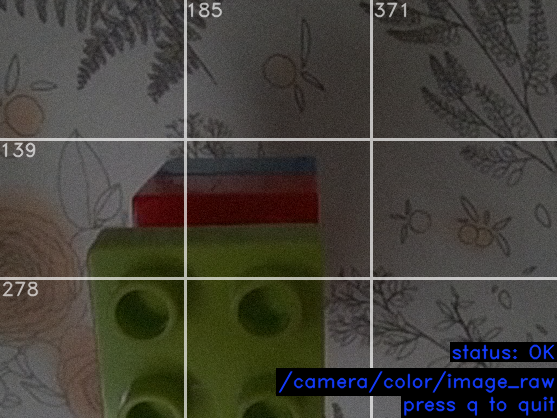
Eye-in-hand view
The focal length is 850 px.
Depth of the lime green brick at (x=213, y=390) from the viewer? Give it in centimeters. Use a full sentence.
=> Relative to the camera, the lime green brick at (x=213, y=390) sits at a depth of 11.8 cm.
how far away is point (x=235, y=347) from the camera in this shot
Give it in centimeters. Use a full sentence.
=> Measured from the camera, point (x=235, y=347) is 11.7 cm away.
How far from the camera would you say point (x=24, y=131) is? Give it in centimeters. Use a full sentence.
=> From the viewpoint of this photo, point (x=24, y=131) is 21.8 cm away.
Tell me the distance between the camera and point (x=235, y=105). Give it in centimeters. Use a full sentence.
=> From where the picture was taken, point (x=235, y=105) is about 21.5 cm away.
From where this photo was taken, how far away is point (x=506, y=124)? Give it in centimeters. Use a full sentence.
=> The distance between the camera and point (x=506, y=124) comes out to 21.4 cm.
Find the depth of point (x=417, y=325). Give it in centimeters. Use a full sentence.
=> The distance between the camera and point (x=417, y=325) comes out to 22.6 cm.
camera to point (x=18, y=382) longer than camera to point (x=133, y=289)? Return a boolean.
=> True
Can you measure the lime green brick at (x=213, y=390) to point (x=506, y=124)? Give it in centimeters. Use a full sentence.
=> Measured in 3D, the distance from the lime green brick at (x=213, y=390) to point (x=506, y=124) is 12.5 cm.
